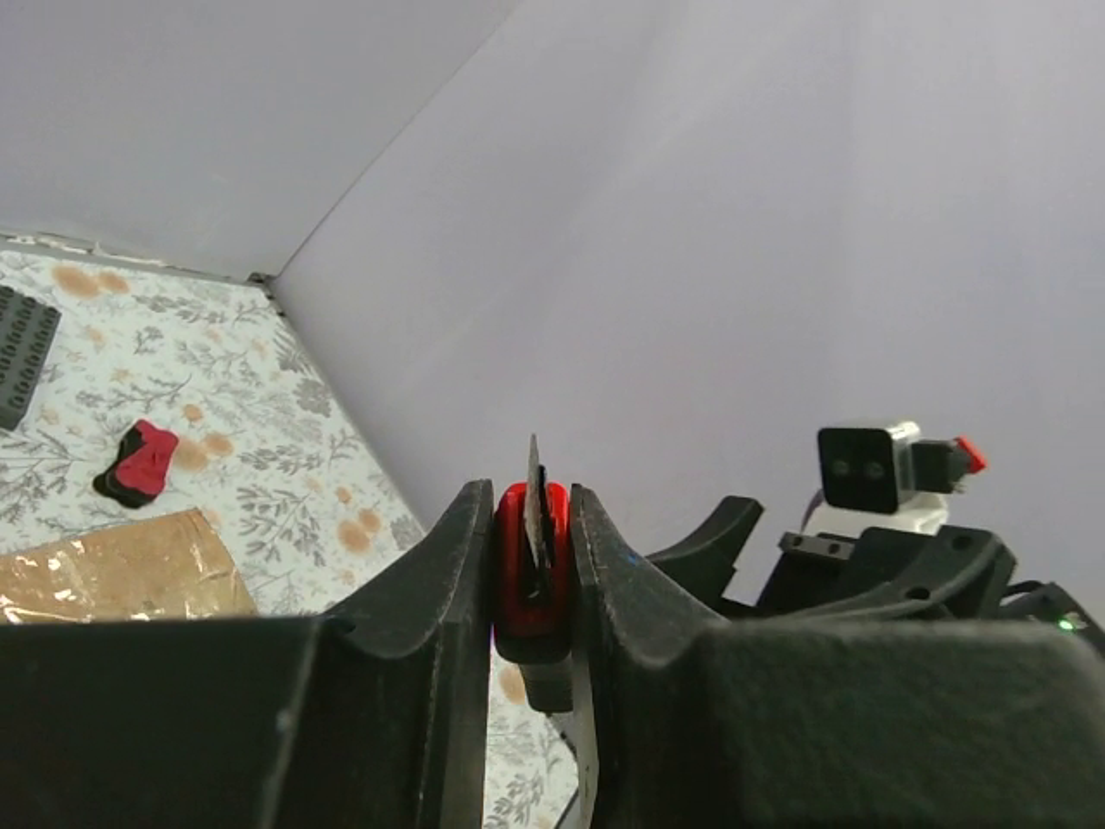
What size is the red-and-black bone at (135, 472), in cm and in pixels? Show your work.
True size ≈ 6.9 cm
Endpoints: (117, 499), (166, 430)
Size in the image = √((166 - 117)² + (499 - 430)²) = 85 px
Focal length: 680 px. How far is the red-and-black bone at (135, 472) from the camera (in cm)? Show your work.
Depth = focal length × true size / size in the image = 680 × 6.9 / 85 = 55.2 cm
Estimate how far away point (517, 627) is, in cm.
11.7
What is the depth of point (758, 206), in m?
0.682
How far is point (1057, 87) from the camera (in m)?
0.582
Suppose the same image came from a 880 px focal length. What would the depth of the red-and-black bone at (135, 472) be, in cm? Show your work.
Depth = focal length × true size / size in the image = 880 × 6.9 / 85 = 71.4 cm
